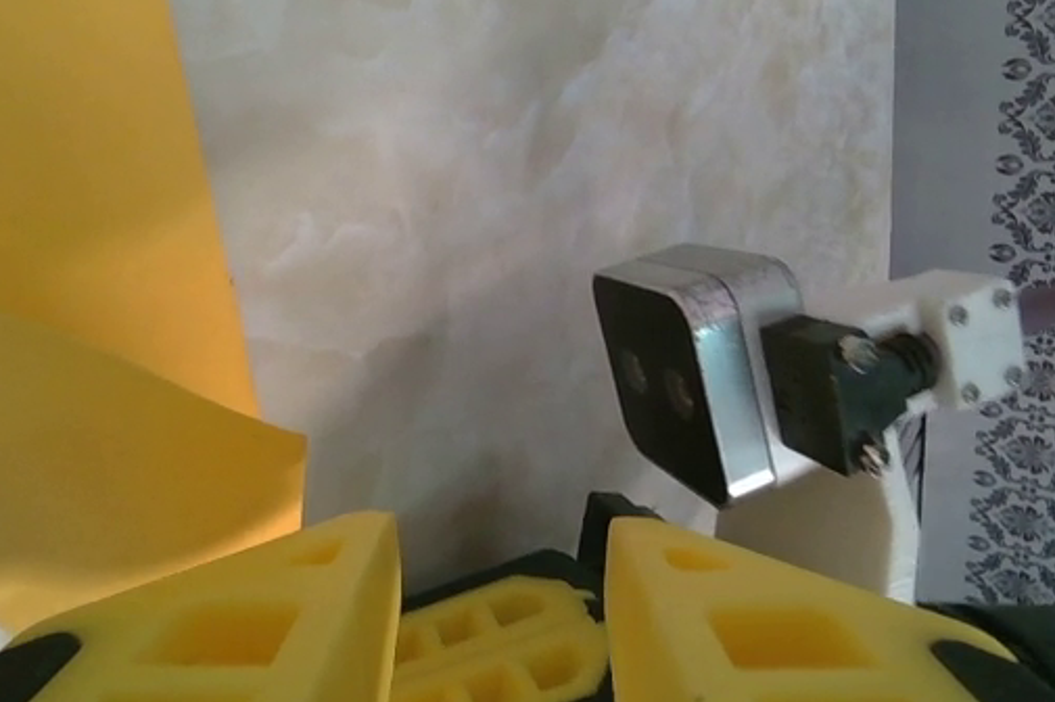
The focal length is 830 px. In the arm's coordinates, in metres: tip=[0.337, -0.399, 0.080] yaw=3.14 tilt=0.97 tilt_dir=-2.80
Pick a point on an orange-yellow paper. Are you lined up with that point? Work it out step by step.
Orange-yellow paper: at (26, 174)
Going straight down, the gripper lands at: (185, 428)
Error right in the image ≈ -0.023 m
Error up in the image ≈ 0.042 m
Image right, in the arm's axes = (cos(yaw), sin(yaw)) = (cos(3.14), sin(3.14)) = (-1.000, 0.002)
Image up, in the arm's axes = (-sin(yaw), cos(yaw)) = (-0.002, -1.000)
Move = error right × image right + error up × image up = -0.023 × (-1.000, 0.002) + 0.042 × (-0.002, -1.000) = (0.023, -0.042) m
New position = tip + move = (0.337, -0.399) + (0.023, -0.042) = (0.360, -0.441) m
Length of the move = √(0.023² + (-0.042)²) = 0.048 m
Lined up (within 0.02 m)? 0.048 ≥ 0.02, so no
